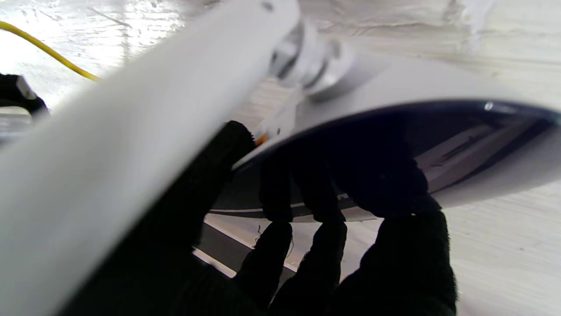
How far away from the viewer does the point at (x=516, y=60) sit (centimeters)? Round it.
Approximately 9cm.
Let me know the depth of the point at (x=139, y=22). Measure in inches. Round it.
Maybe 6in.
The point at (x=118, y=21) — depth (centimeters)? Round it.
The depth is 16cm.
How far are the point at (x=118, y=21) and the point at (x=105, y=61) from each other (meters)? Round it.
0.06m or so.
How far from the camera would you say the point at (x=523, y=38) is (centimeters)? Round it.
About 8cm.
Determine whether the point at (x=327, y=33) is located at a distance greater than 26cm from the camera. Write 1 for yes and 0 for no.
0
